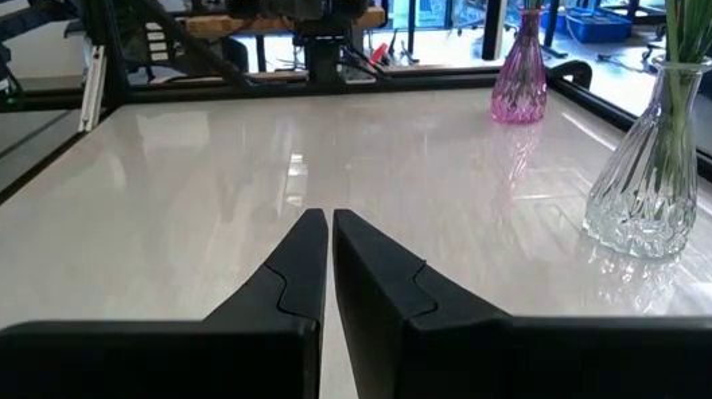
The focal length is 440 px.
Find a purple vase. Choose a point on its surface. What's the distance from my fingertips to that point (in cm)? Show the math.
Where the fingertips would meet: at (338, 232), depth ≈ 10.9 cm
Purple vase: at (520, 85), depth ≈ 58.3 cm
Ahead = object depth - fingertip depth = 58.3 - 10.9 = 47.4 cm
Right of the fingertips ≈ 29.0 cm
Down from the fingertips ≈ -11.6 cm
Total distance = √(ahead² + right² + down²) = √(47.4² + 29.0² + (-11.6)²) = 56.8 cm
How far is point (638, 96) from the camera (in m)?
2.954
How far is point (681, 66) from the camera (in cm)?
28.5
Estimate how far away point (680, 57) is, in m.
0.286
